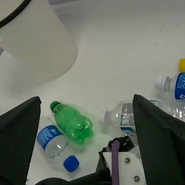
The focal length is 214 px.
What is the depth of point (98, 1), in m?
0.777
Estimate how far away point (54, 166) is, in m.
0.491
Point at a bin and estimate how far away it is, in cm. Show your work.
Position in the image: (28, 34)
Endpoints: (3, 49), (56, 14)
Size in pixels = √((56 - 3)² + (49 - 14)²) = 64 px
True size ≈ 16.5 cm
Distance from the camera = focal length · true size / size in pixels = 214 · 16.5 / 64 = 55.2 cm
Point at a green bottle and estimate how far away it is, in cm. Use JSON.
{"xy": [74, 123], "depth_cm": 45.3}
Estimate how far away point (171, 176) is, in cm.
7.7
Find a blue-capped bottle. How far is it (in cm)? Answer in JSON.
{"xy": [55, 147], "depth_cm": 46.0}
